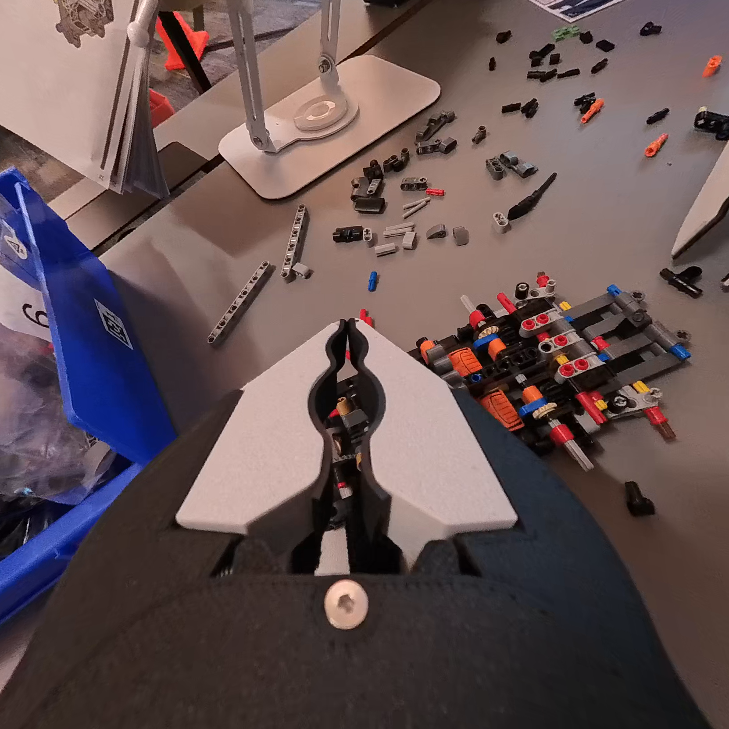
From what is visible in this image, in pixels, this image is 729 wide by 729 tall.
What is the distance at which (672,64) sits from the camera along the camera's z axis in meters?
0.32

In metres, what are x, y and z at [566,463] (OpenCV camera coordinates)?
(0.107, 0.053, 0.195)

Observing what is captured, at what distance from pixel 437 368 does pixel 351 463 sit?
70 millimetres

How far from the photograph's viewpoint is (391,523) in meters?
0.07

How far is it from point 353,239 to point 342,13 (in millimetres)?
472

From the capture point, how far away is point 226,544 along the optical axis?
0.06 meters

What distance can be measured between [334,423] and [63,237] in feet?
0.88

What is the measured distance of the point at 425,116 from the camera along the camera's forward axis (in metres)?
0.36

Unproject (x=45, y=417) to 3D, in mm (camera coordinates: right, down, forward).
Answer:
(-165, 27, 176)

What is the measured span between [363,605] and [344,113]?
446mm

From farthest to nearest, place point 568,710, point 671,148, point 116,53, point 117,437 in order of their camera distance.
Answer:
point 671,148
point 116,53
point 117,437
point 568,710

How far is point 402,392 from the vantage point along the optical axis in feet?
0.31

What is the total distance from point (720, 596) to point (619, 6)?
533 mm

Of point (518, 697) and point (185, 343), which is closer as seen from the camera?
point (518, 697)

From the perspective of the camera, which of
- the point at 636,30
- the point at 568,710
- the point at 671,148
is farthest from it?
the point at 636,30

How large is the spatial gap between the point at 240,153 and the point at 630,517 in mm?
470

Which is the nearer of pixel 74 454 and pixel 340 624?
pixel 340 624

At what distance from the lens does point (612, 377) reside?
0.582 feet

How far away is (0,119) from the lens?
0.22 metres

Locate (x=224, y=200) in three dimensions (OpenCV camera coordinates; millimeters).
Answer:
(-149, -175, 368)

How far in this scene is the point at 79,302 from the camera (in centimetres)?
22.7

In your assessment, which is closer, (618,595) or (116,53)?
(618,595)

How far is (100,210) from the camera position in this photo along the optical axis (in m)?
0.41
